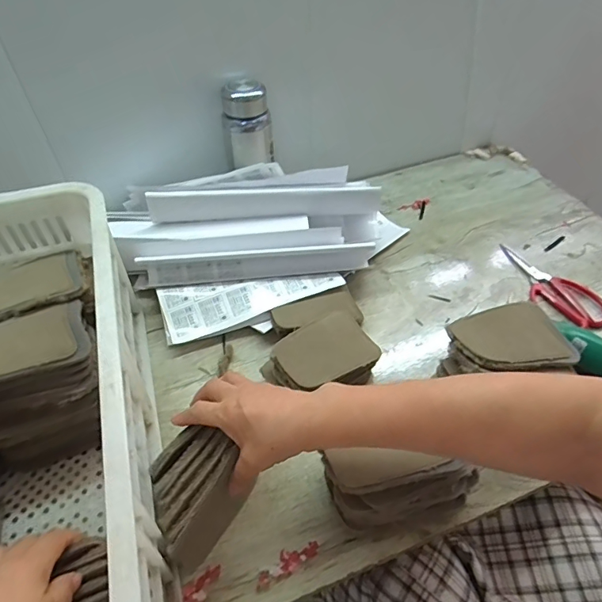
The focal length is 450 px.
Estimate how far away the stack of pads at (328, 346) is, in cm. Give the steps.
Opposite edges: (260, 369), (381, 353)
Physical size ≈ 15.0 cm
Size in pixels = √((381 − 260)² + (369 − 353)²) = 122 px
Depth = focal length × physical size / size in pixels = 450 × 15.0 / 122 = 55.3 cm
